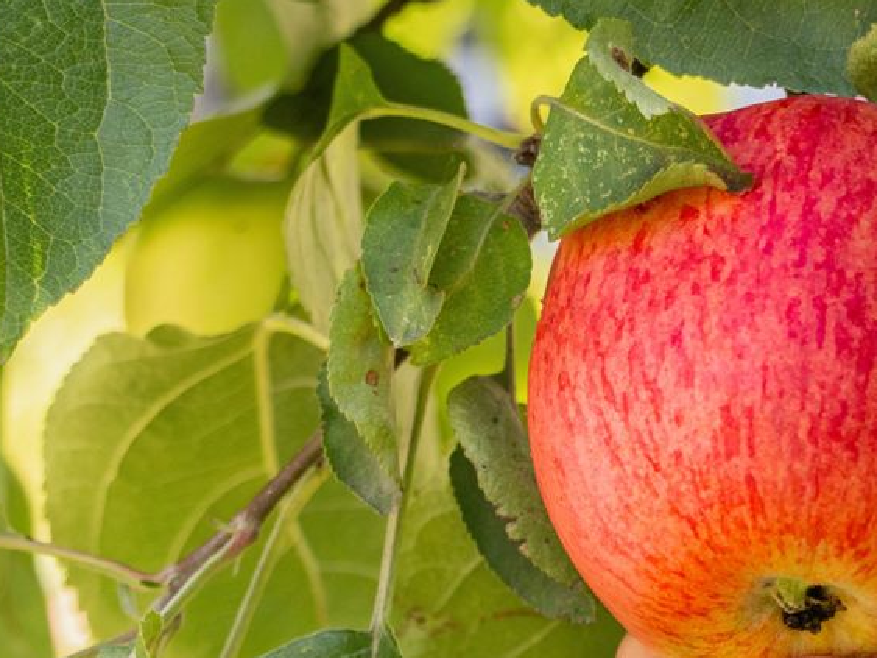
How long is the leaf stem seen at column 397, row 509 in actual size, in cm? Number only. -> 3.7
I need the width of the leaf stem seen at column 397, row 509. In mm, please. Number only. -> 2
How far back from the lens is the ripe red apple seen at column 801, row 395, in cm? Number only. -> 35.8
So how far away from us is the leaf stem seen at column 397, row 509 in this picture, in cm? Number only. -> 39.2
